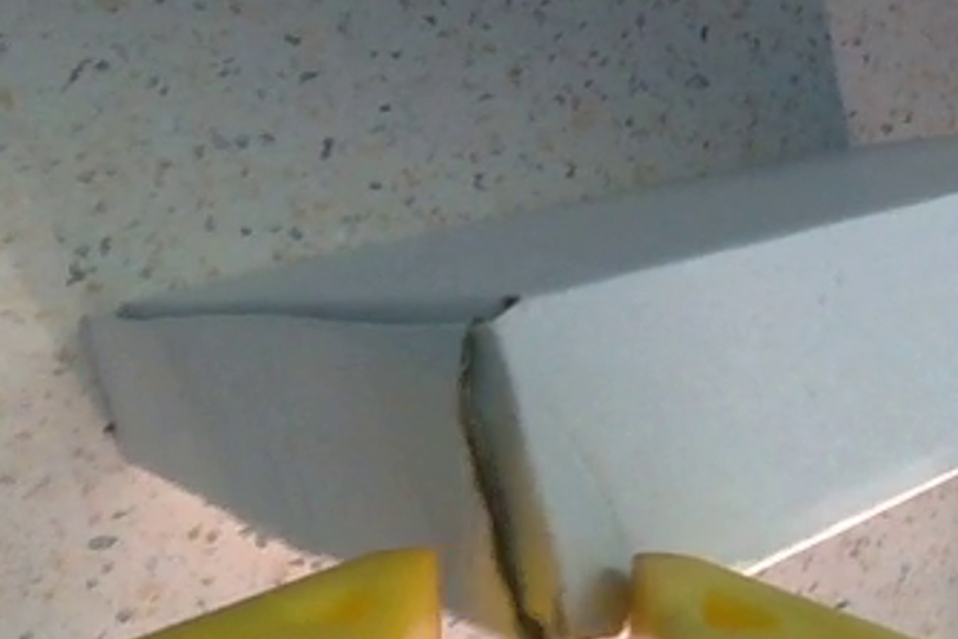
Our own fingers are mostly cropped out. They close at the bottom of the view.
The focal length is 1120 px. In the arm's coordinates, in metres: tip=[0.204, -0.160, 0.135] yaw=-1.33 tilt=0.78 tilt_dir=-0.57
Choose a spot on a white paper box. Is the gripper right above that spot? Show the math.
White paper box: at (724, 365)
Spot straight below the gripper: (479, 590)
Offset right in the image ~ 0.023 m
Offset up in the image ~ 0.019 m
Image right, in the arm's axes = (cos(yaw), sin(yaw)) = (cos(-1.33), sin(-1.33)) = (0.238, -0.971)
Image up, in the arm's axes = (-sin(yaw), cos(yaw)) = (0.971, 0.238)
Move = offset right * image right + offset up * image up = 0.023 * (0.238, -0.971) + 0.019 * (0.971, 0.238) = (0.024, -0.018) m
New position = tip + move = (0.204, -0.160) + (0.024, -0.018) = (0.228, -0.178) m
Distance to move = sqrt(0.024**2 + (-0.018)**2) = 0.030 m
Lined up (within 0.02 m)? 0.030 >= 0.02, so no
